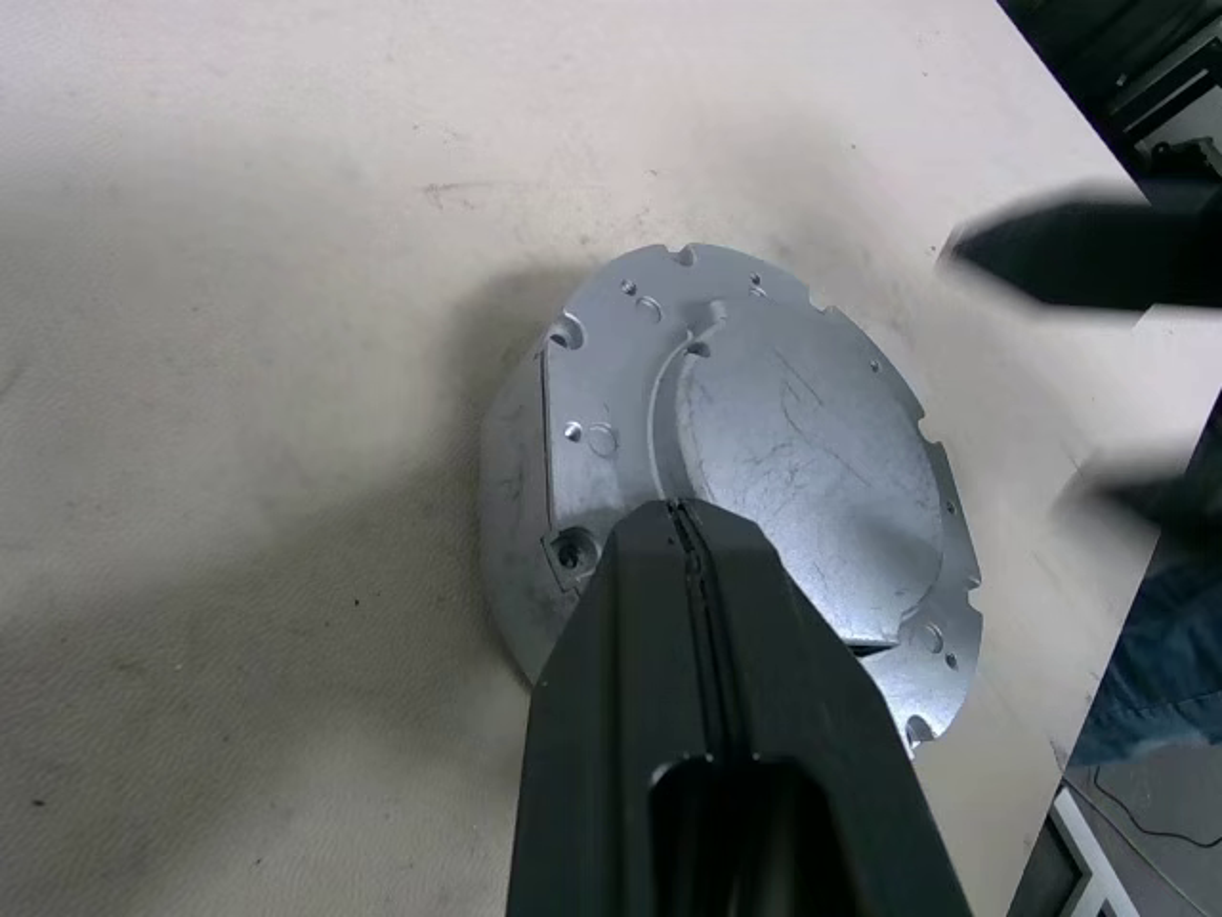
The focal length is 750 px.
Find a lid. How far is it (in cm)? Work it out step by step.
Pixel: (795, 430)
Edges: (482, 440), (967, 524)
Span in the image = √((967 − 482)² + (524 − 440)²) = 492 px
Real span ≈ 8.8 cm
Depth = focal length × real span / span in the image = 750 × 8.8 / 492 = 13.4 cm
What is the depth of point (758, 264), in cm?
14.5
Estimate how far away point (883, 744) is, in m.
0.060
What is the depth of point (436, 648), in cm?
11.5
